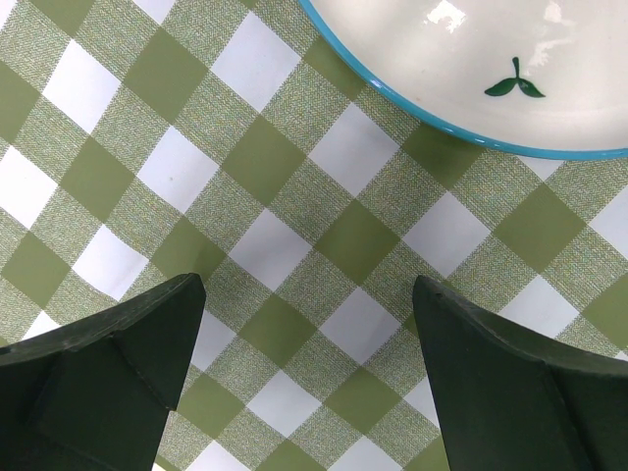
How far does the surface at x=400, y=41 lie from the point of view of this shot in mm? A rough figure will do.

124 mm

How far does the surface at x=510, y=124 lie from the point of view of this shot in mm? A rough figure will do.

125 mm

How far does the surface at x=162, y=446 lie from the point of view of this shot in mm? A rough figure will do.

178 mm

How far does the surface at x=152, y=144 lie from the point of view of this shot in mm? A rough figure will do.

147 mm

